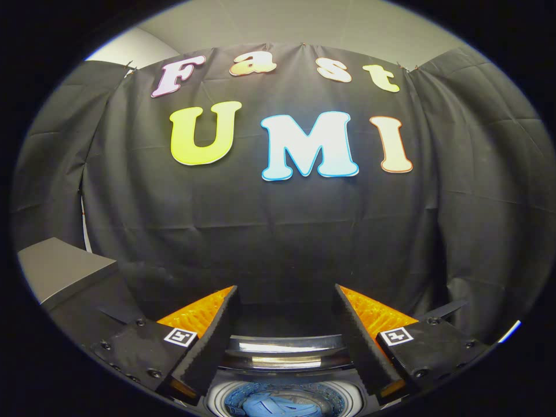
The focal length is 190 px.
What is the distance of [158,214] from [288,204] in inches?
21.03

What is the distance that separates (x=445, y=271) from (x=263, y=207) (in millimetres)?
820

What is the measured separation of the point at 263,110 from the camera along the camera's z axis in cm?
67.7

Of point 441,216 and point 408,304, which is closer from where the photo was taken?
point 441,216

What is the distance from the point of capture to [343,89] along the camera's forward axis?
65.9cm

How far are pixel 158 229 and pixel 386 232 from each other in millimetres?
930

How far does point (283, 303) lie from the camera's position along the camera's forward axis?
70.4 centimetres

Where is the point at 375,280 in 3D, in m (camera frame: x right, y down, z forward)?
(0.416, 0.353, 0.681)

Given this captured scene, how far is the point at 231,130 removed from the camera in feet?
2.25

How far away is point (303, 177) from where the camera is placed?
0.67 m

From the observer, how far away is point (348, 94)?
658mm

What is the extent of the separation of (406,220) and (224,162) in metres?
0.79

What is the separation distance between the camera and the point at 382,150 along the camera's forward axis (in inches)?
25.62

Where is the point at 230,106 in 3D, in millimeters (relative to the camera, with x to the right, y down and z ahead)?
(-206, -498, 678)

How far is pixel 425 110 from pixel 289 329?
143.8cm

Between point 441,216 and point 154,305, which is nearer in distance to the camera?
point 441,216

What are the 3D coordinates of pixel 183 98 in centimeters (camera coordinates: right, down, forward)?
(-45.6, -60.1, 66.4)

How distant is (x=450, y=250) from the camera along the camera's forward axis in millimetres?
500

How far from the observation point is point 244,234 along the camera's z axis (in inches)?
27.48

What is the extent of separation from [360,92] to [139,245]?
4.136 feet
